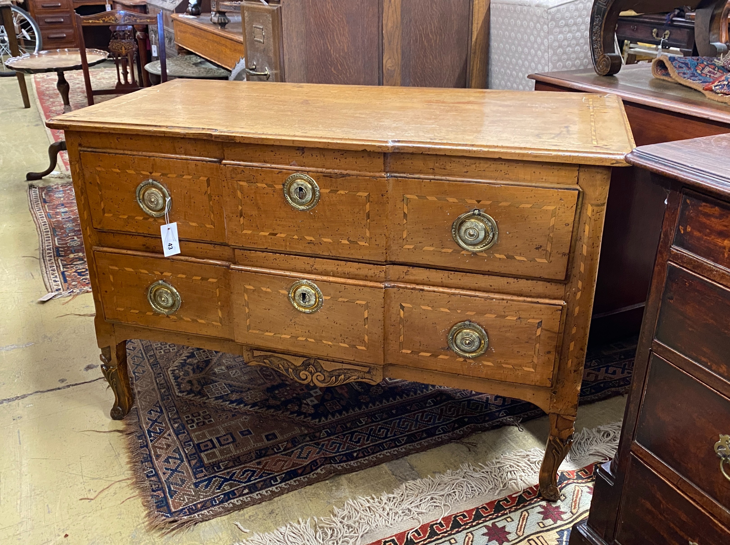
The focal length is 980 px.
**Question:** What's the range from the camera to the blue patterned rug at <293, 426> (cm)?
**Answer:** 244.9 cm

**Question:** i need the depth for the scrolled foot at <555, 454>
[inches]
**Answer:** 84.5 in

